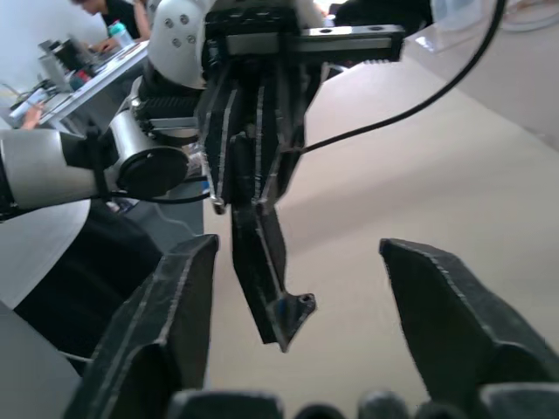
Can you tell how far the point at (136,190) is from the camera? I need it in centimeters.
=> 30.8 cm
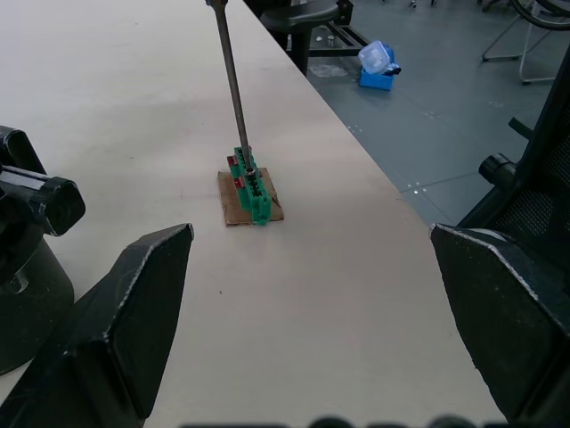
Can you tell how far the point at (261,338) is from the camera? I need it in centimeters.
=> 12.7 cm
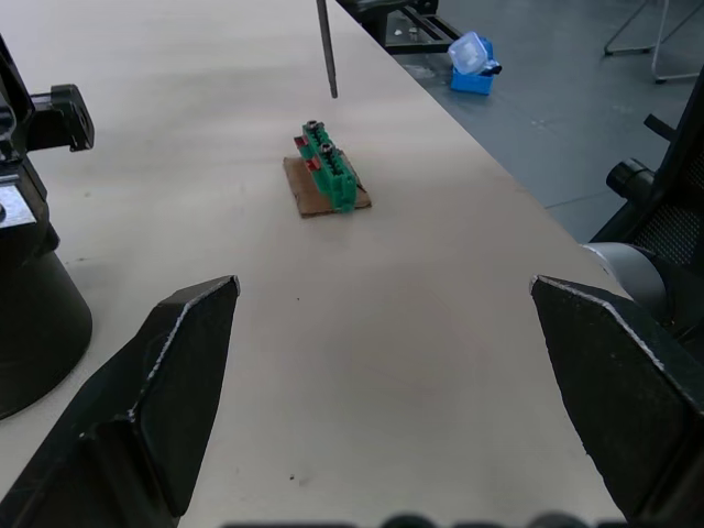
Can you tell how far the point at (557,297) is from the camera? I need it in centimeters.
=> 8.7 cm
